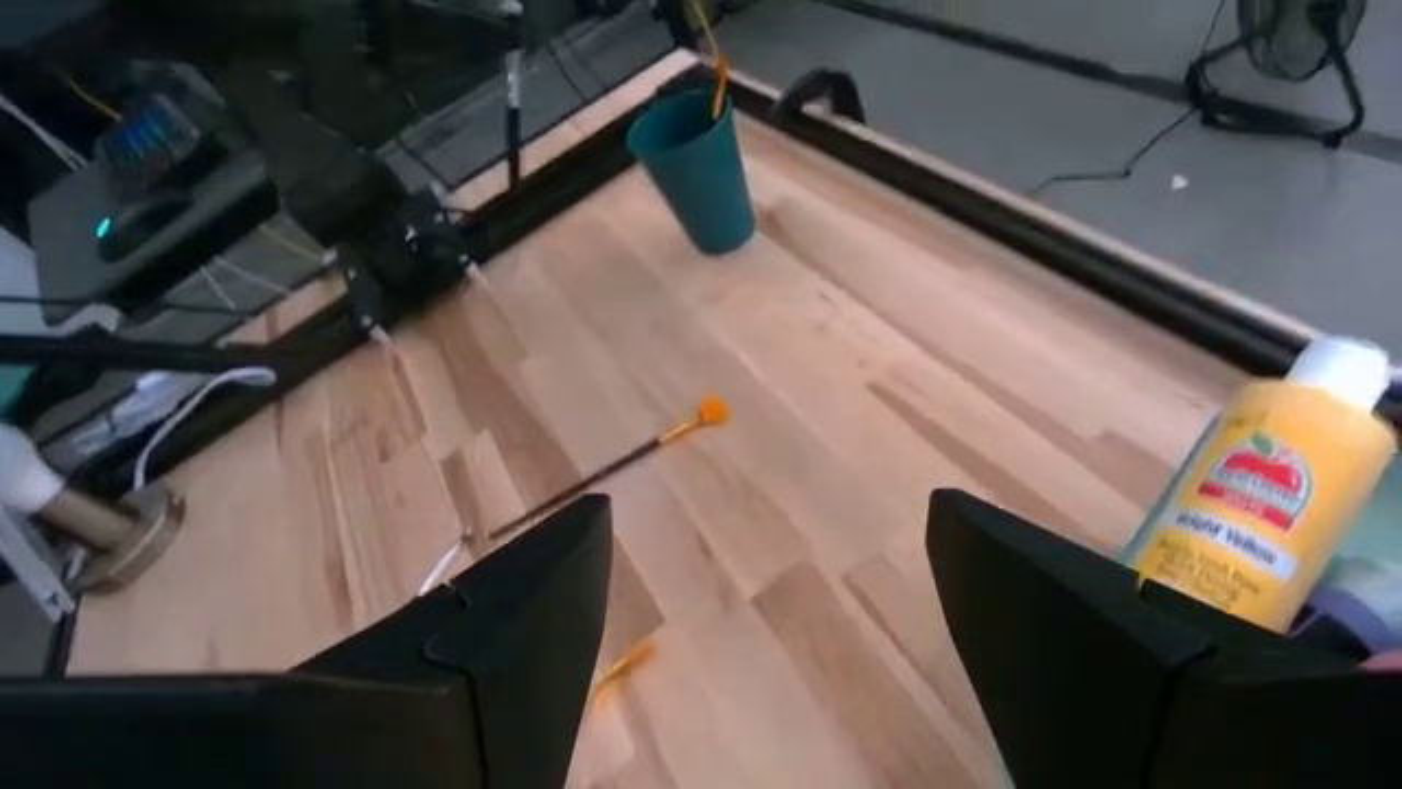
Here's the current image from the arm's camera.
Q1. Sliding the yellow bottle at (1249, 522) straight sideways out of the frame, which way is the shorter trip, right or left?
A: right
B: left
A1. A

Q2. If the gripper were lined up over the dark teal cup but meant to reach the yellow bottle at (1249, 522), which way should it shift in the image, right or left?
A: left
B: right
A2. B

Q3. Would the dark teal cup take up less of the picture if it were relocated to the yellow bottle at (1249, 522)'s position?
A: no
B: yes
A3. A

